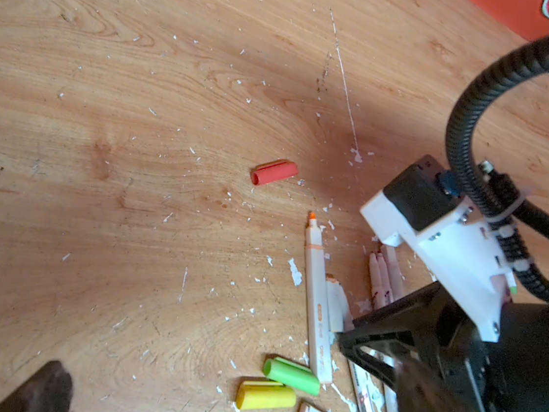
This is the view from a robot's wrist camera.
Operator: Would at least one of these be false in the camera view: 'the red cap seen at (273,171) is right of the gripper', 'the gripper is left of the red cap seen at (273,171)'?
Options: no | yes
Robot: no
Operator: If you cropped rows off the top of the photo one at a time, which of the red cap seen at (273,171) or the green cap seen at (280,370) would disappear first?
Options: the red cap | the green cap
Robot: the red cap
